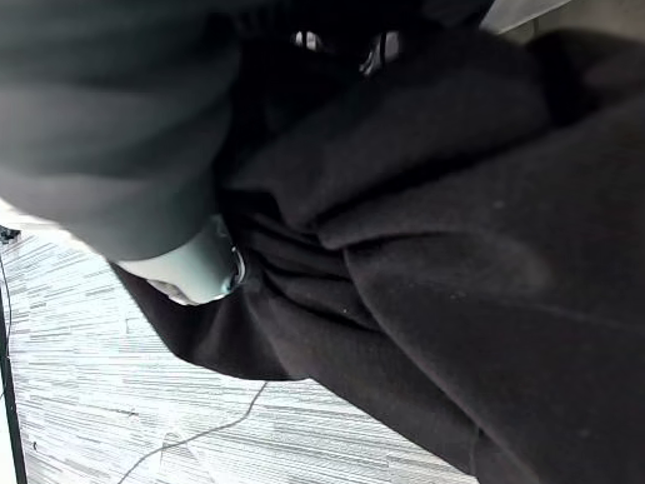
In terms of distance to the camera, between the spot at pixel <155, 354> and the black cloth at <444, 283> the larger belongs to the spot at pixel <155, 354>.
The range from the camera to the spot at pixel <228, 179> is 78 mm.
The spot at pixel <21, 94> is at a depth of 45 mm.
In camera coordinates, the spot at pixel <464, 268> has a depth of 64 mm.
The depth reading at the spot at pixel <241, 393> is 893 mm.
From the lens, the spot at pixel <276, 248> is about 83 mm away.
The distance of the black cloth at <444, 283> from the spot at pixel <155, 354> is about 1169 mm.
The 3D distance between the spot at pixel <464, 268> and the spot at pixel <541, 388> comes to 23 mm.
